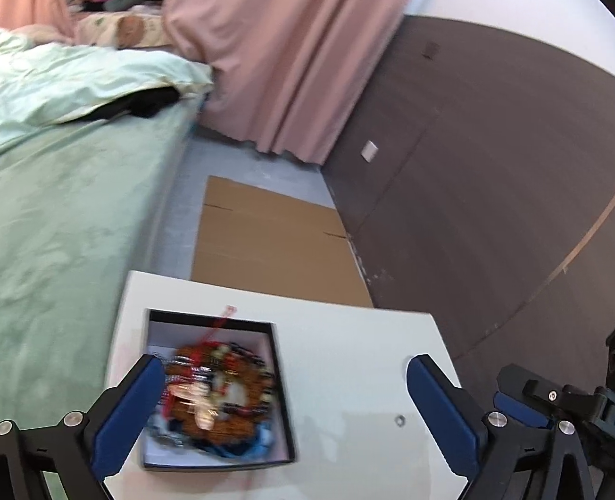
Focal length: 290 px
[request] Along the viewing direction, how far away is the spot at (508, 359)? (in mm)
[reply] 565 millimeters
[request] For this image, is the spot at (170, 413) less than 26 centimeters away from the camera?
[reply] yes
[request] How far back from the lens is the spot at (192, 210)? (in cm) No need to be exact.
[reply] 105 centimeters
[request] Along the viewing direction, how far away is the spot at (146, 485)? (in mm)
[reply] 134 millimeters
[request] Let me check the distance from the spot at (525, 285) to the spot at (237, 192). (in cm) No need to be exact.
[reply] 116 centimeters
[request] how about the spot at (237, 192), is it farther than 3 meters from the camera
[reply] no
